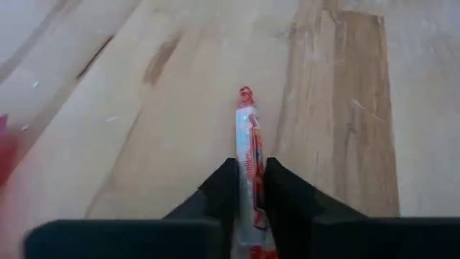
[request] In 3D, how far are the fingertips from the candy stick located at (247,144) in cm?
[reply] approx. 1.9cm
